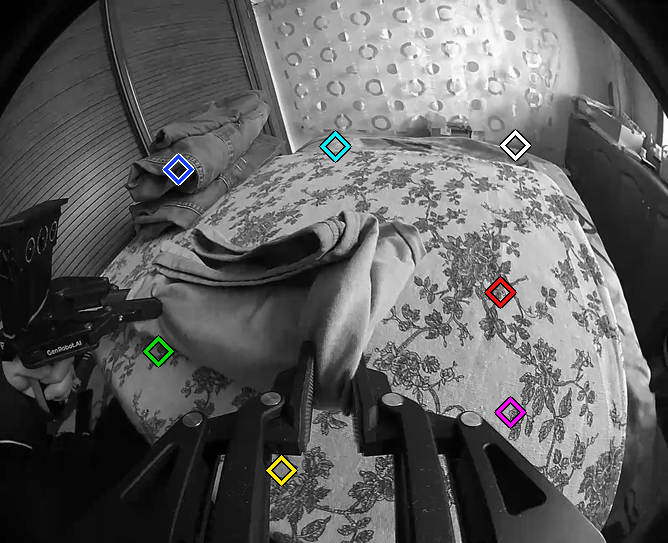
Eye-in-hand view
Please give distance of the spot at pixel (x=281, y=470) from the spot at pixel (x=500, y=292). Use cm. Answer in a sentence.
The vector from the spot at pixel (x=281, y=470) to the spot at pixel (x=500, y=292) has a length of 19 cm.
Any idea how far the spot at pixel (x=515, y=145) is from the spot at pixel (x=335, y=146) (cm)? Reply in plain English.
Straight-line distance, the spot at pixel (x=515, y=145) to the spot at pixel (x=335, y=146): 139 cm.
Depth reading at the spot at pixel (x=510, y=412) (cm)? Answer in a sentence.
In camera coordinates, the spot at pixel (x=510, y=412) has a depth of 11 cm.
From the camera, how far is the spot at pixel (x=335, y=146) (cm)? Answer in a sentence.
Measured from the camera, the spot at pixel (x=335, y=146) is 125 cm away.
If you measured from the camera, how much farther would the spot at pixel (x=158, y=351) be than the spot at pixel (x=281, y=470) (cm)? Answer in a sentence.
Relative to the camera, the spot at pixel (x=158, y=351) is deeper than the spot at pixel (x=281, y=470) by 8 cm.
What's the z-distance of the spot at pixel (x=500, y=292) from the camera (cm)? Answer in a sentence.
The depth of the spot at pixel (x=500, y=292) is 17 cm.
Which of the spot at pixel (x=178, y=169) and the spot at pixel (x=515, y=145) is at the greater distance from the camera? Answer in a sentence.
Between the spot at pixel (x=515, y=145) and the spot at pixel (x=178, y=169), the one that lies farther from the camera is the spot at pixel (x=515, y=145).
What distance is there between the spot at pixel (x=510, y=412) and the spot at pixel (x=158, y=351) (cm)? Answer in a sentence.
A straight line from the spot at pixel (x=510, y=412) to the spot at pixel (x=158, y=351) would be 27 cm long.
